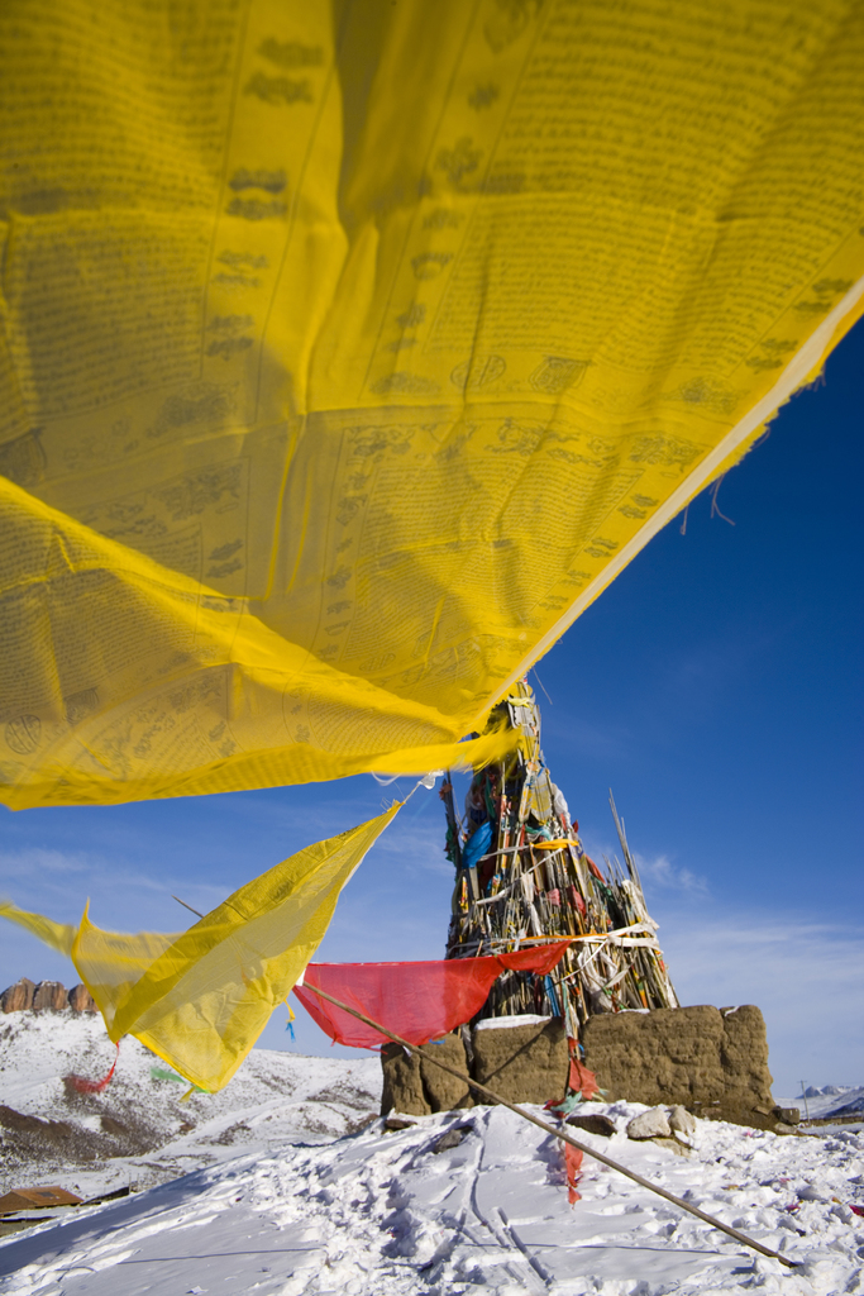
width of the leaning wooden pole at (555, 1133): 0.04 m
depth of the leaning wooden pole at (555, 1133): 3.75 m
